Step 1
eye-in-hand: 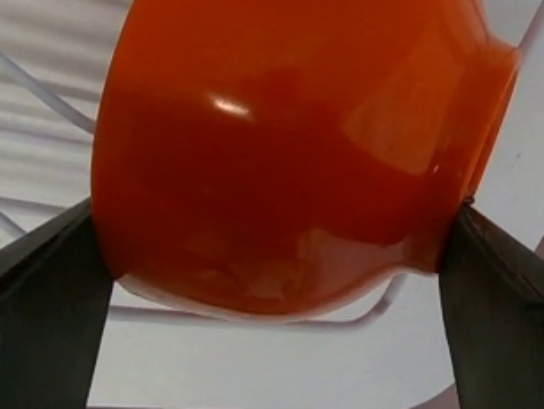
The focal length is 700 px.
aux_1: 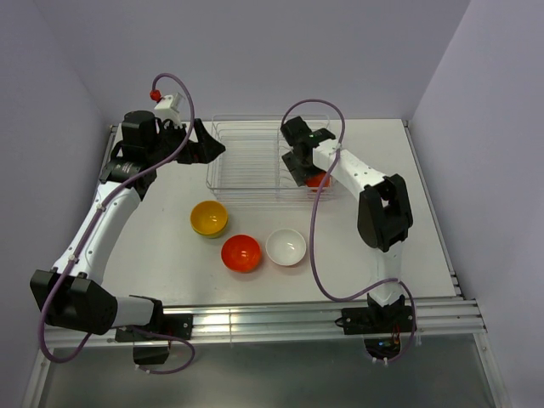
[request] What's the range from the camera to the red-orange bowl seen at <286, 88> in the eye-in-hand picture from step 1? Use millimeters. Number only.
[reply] 114
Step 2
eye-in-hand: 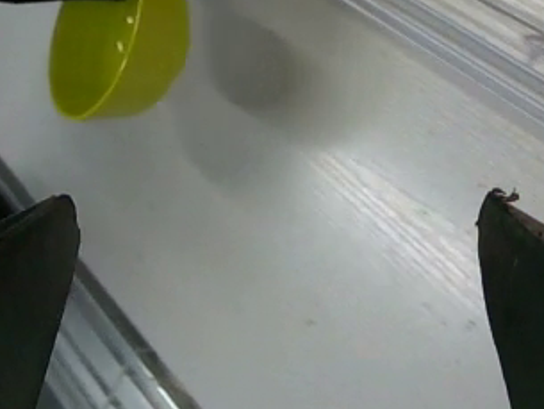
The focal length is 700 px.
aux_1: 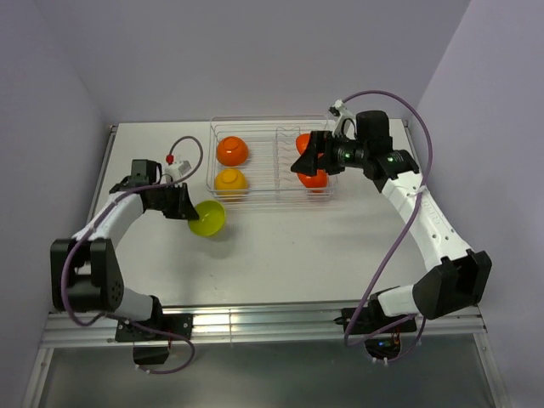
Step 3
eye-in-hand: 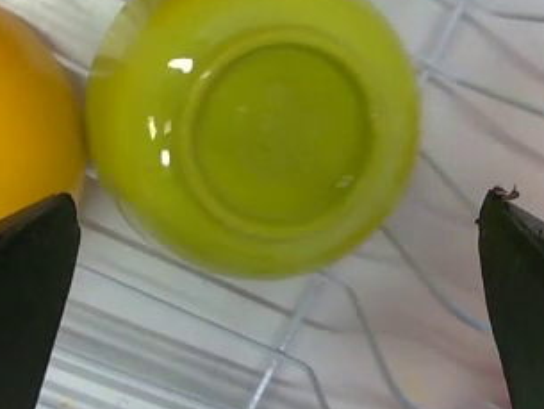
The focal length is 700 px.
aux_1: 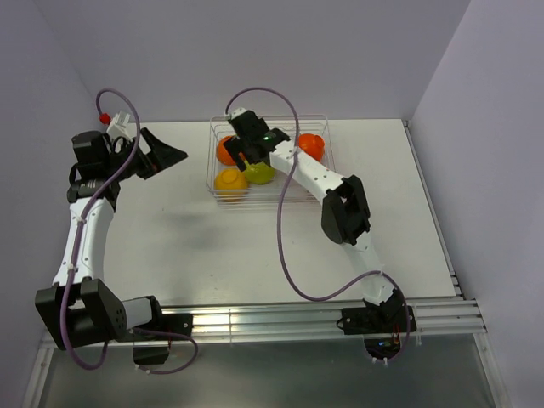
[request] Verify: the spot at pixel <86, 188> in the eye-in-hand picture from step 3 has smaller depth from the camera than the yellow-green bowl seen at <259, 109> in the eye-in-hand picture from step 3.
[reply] No.
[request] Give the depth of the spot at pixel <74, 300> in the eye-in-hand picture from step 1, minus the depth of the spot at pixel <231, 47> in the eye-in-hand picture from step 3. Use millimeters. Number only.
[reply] -62
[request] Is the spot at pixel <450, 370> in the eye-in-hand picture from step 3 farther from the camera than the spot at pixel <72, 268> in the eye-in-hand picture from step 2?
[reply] Yes.
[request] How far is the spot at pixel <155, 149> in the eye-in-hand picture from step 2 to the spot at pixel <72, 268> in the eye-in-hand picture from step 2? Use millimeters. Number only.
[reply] 408
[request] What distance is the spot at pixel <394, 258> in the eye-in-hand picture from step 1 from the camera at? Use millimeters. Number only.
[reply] 132
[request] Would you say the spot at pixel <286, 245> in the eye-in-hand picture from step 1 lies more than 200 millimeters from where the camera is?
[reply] No.
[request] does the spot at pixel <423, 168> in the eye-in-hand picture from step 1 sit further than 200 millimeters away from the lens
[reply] No.
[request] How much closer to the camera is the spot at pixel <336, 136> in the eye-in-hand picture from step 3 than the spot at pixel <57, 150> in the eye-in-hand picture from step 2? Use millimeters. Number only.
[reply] 428
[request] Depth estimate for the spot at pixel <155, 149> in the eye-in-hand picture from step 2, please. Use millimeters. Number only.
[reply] 554
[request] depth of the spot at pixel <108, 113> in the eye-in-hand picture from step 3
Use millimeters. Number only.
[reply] 199
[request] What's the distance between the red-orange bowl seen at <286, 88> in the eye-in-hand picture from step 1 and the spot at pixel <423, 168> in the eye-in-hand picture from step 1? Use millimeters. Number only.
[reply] 29
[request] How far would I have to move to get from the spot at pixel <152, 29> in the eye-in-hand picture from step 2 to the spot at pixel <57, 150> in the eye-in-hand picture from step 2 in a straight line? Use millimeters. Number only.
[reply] 273
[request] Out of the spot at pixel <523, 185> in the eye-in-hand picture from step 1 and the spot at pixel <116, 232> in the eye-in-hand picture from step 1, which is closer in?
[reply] spot at pixel <116, 232> in the eye-in-hand picture from step 1
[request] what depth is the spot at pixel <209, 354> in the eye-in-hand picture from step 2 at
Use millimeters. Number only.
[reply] 517
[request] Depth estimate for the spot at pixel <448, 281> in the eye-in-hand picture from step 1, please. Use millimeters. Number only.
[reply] 135
